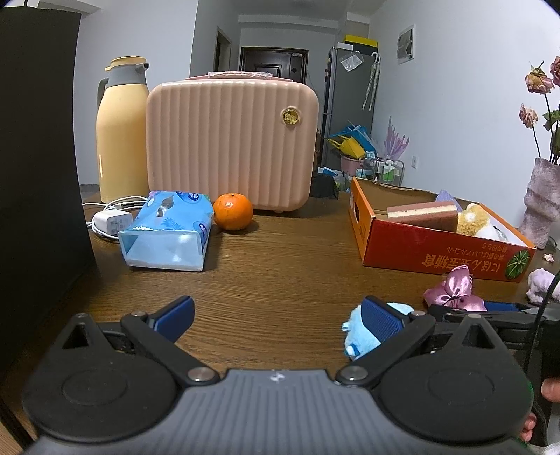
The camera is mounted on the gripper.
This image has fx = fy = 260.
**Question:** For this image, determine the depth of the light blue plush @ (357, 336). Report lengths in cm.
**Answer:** 18.4 centimeters.

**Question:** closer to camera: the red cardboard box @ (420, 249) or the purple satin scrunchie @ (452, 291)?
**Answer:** The purple satin scrunchie.

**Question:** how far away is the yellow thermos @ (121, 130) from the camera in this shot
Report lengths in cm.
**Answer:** 39.9 centimeters.

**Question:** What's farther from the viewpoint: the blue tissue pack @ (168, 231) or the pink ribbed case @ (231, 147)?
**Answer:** The pink ribbed case.

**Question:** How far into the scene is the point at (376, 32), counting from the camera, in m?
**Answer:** 2.303 meters.

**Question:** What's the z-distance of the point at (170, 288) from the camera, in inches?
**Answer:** 10.3 inches.

